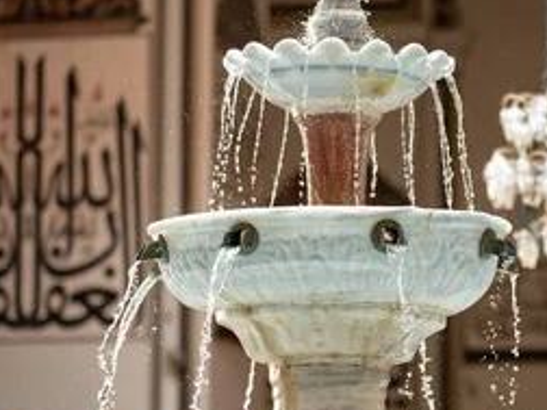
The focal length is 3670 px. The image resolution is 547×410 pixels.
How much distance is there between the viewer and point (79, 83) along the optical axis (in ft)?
47.9

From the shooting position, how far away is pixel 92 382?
1448 centimetres

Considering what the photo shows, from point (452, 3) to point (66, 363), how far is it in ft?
18.6

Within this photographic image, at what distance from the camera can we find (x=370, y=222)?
5.21 metres

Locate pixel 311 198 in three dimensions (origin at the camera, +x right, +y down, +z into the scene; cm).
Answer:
(6, -1, 579)

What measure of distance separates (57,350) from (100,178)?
2.32 feet

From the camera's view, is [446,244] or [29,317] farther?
[29,317]

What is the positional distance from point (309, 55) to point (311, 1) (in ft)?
39.0

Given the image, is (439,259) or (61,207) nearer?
(439,259)

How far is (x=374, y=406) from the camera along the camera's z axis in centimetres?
556

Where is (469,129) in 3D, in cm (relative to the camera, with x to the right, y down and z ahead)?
(104, -40, 1933)

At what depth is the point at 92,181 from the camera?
14520 mm

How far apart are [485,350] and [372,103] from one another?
1391cm

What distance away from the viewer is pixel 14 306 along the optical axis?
48.1 feet

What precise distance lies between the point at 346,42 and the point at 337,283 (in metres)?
0.56

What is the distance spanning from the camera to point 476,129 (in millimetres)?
19342

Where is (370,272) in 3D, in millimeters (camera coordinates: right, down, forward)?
(139, 97, 5291)

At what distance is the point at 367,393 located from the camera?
554cm

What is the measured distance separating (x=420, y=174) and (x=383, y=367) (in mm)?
13845

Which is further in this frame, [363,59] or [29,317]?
[29,317]

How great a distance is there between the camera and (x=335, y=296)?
17.6 feet
